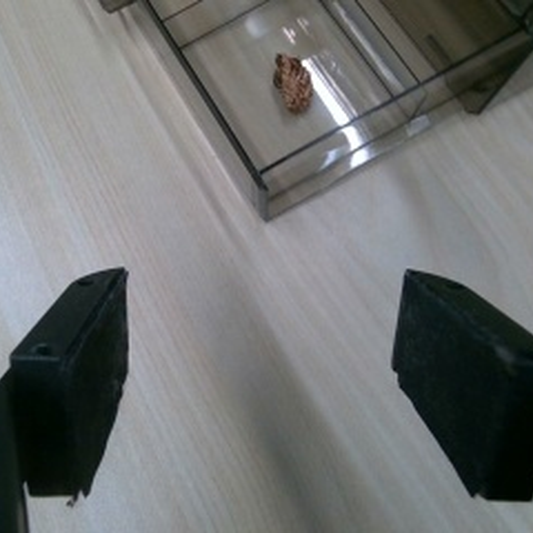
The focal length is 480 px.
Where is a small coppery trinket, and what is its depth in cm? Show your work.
Position in the image: (292, 76)
Edge pixels: (293, 56), (293, 112)
Size in pixels = 112 - 56 = 56 px
True size ≈ 2.0 cm
Depth = focal length * true size / size in pixels = 480 * 2.0 / 56 = 17.1 cm
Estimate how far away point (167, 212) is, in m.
0.176
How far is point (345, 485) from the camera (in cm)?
15.3
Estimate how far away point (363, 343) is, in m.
0.163
